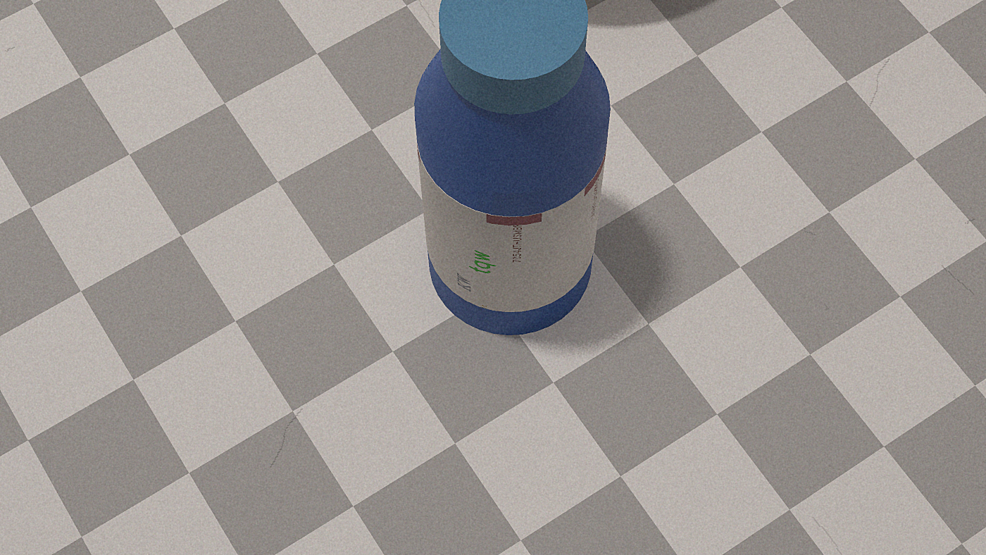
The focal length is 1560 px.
Question: Let me check the distance from the bottle at column 511, row 160 to the surface at column 422, row 298.
Answer: 0.089 metres

Question: Where along the depth axis is the bottle at column 511, row 160, counting from the camera?
Answer: 0.328 metres

Question: Work out how far the surface at column 472, row 20 is from the camera's viewpoint.
Answer: 0.312 metres

Question: depth of the surface at column 420, row 96
Answer: 0.340 metres

